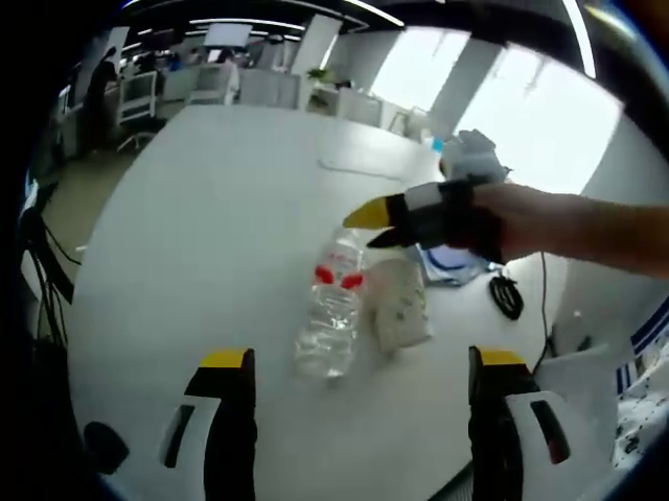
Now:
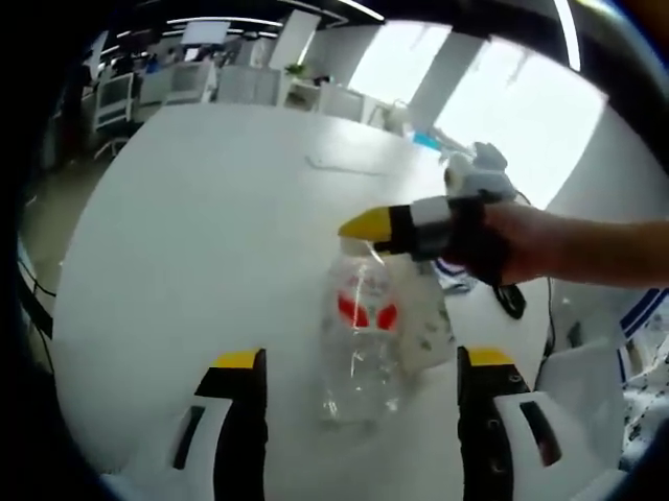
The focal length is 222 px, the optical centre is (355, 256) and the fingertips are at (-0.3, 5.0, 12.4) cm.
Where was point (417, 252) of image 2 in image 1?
[413, 236]
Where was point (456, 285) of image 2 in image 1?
[447, 279]
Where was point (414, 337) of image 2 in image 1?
[387, 312]
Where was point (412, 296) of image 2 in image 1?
[389, 276]
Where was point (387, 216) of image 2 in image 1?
[384, 205]
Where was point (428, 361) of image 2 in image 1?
[403, 340]
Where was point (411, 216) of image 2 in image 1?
[405, 203]
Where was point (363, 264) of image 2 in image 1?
[343, 242]
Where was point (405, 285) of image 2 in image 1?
[384, 265]
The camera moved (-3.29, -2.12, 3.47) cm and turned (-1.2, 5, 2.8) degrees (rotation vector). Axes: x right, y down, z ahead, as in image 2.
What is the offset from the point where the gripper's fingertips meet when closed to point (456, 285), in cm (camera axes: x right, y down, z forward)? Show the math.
In image 1: (447, 279)
Lens distortion: small
Without the rotation = (447, 279) rotated by (1.2, -5, -2.8) degrees = (426, 270)
Parallax in x = 426 - 456 = -30 px
Pixels from centre = 426 - 355 = 71 px
Depth = (focal length · move right - pixels from centre · move ahead) / parallax = (222 · (-3.29) - 71 · 3.47) / (-30) = (-730.38 - 246.37) / (-30) = -976.75 / (-30) = 32.6 cm
Right of the camera ≈ 16.0 cm
Down from the camera ≈ 4.7 cm
From the fingertips = (right, down, depth) - fingertips = (16.0, 4.7, 32.6) - (-0.3, 5.0, 12.4) = (16.3, -0.3, 20.2) cm
Is that point where the fingertips would close? no
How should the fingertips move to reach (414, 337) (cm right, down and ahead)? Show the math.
In image 1: (387, 312)
Lens distortion: small
Without the rotation = (387, 312) rotated by (1.2, -5, -2.8) degrees = (370, 305)
Parallax in x = 370 - 414 = -44 px
Pixels from centre = 370 - 355 = 15 px
Depth = (focal length · move right - pixels from centre · move ahead) / parallax = (222 · (-3.29) - 15 · 3.47) / (-44) = (-730.38 - 52.05) / (-44) = -782.43 / (-44) = 17.8 cm
Right of the camera ≈ 5.1 cm
Down from the camera ≈ 7.0 cm
From the fingertips = (right, down, depth) - fingertips = (5.1, 7.0, 17.8) - (-0.3, 5.0, 12.4) = (5.4, 2.0, 5.4) cm
Is that point where the fingertips would close? no
